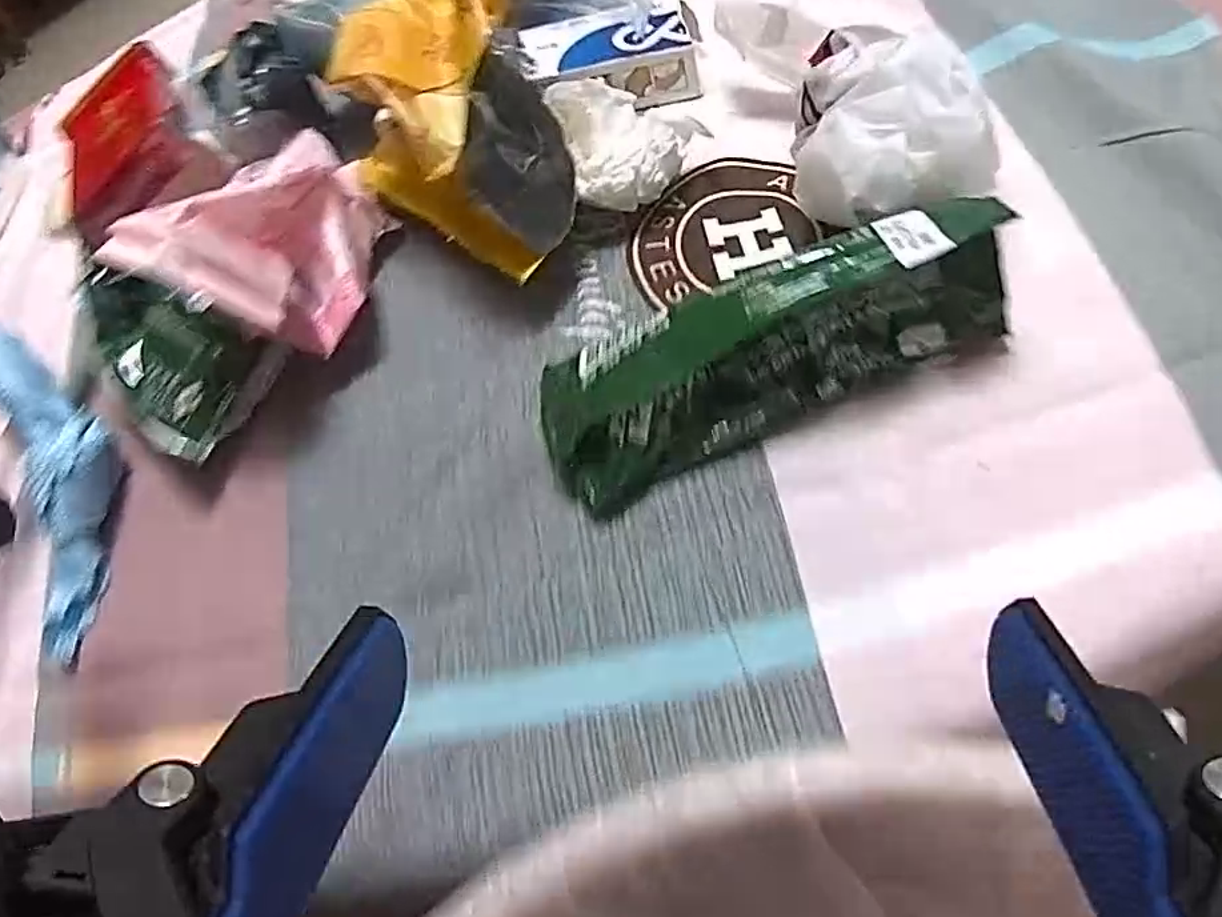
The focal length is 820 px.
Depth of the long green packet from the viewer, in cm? roughly 22.5 cm
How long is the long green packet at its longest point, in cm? roughly 14.2 cm
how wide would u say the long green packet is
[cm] roughly 4.6 cm
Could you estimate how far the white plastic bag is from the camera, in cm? roughly 23.4 cm
